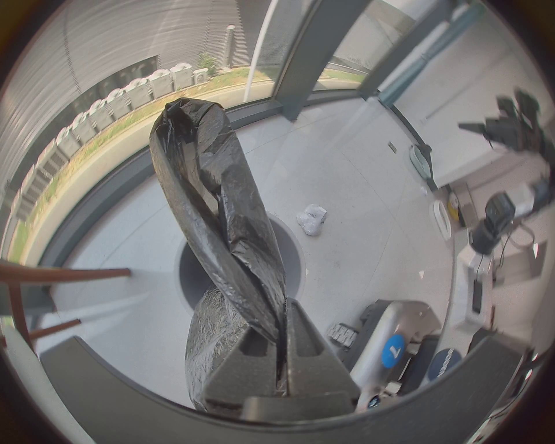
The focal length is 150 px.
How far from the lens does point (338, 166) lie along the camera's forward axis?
0.739 m

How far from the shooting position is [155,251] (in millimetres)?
379

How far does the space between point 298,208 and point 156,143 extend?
0.538m

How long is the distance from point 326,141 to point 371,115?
1.094 m

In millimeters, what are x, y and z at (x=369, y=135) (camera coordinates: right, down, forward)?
(763, -716, 1013)

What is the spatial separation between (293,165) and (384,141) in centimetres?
113.9

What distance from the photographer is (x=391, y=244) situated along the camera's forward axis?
2.343ft

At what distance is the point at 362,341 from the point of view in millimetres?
317

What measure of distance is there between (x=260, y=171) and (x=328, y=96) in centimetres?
96.7

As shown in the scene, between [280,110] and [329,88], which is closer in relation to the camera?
[280,110]

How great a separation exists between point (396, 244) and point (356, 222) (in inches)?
13.90

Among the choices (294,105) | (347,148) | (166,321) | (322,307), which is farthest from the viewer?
(347,148)

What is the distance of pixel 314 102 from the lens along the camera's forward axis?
0.854 meters

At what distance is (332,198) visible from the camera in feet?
2.150

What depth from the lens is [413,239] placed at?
32.21 inches

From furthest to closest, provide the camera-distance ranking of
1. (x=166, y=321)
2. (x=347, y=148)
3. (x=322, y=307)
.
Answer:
(x=347, y=148), (x=322, y=307), (x=166, y=321)

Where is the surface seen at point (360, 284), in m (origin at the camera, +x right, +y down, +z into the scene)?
(0.365, 0.271, 0.577)

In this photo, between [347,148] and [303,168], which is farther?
[347,148]

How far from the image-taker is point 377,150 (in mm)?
974

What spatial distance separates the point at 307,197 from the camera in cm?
61.1

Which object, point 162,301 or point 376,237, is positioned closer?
point 162,301

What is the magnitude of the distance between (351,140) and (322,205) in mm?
629

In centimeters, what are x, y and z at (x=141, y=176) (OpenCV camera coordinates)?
(-46.6, -15.7, 39.2)
